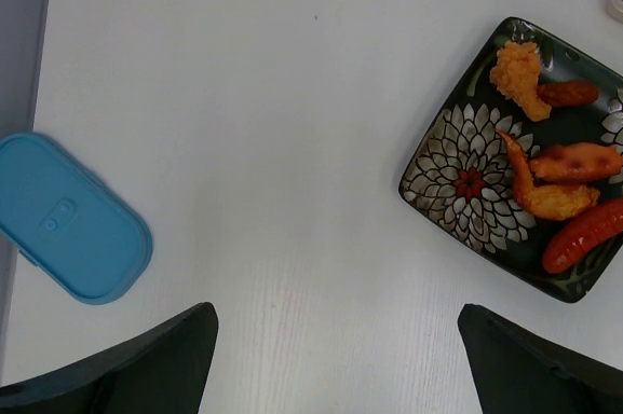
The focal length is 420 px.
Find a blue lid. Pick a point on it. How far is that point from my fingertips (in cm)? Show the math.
Where the fingertips would meet: pixel (341, 317), depth ≈ 14.9 cm
Blue lid: pixel (63, 218), depth ≈ 40.5 cm
Ahead = object depth - fingertip depth = 40.5 - 14.9 = 25.6 cm
Right of the fingertips ≈ -27.4 cm
Down from the fingertips ≈ -6.2 cm
Straight-line distance = sqrt(ahead^2 + right^2 + down^2) = sqrt(25.6^2 + (-27.4)^2 + (-6.2)^2) = 38.0 cm
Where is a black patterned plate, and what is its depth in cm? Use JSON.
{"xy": [457, 178], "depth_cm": 37.9}
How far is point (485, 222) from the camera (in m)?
0.379
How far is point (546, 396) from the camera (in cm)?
9.0
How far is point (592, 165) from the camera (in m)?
0.351
